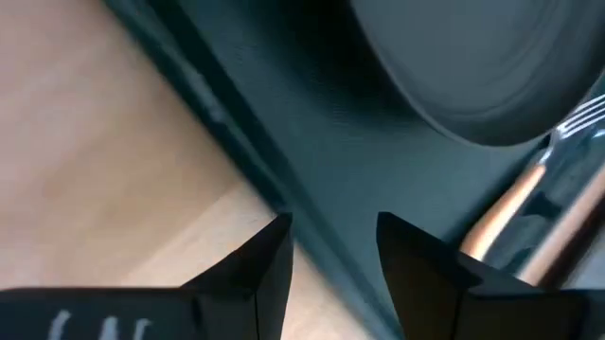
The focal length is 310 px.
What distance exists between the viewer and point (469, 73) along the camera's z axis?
17.9 centimetres

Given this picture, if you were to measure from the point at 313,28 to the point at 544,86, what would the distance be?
17.2 centimetres

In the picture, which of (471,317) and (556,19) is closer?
(471,317)

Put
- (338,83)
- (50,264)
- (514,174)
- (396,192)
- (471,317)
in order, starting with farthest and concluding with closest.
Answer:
1. (514,174)
2. (396,192)
3. (338,83)
4. (50,264)
5. (471,317)

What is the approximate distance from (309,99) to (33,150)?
0.329 ft

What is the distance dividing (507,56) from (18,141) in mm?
248

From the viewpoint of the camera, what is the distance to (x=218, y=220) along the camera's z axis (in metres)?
0.131

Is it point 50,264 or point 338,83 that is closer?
point 50,264

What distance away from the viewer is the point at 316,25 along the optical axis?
0.131 m

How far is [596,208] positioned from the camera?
0.305 meters

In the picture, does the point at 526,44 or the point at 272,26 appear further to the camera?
the point at 526,44

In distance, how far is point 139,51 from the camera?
10.4 centimetres

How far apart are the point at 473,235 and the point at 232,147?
0.178m

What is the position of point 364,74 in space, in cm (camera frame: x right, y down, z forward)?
(3.0, -4.7, 14.8)

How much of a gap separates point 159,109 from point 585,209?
1.311 ft

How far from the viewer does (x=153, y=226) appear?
0.119 metres

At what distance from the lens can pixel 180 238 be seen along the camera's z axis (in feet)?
0.410

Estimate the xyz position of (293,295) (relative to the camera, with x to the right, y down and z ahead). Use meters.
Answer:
(-0.005, 0.067, 0.161)

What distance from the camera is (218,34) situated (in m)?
0.114

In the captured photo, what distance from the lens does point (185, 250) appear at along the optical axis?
127 mm

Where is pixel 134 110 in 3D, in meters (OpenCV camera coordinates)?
(-0.059, -0.021, 0.107)

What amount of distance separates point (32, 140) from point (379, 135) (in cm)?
14.2

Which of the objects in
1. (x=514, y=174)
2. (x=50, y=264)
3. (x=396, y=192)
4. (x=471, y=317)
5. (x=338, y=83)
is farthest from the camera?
(x=514, y=174)
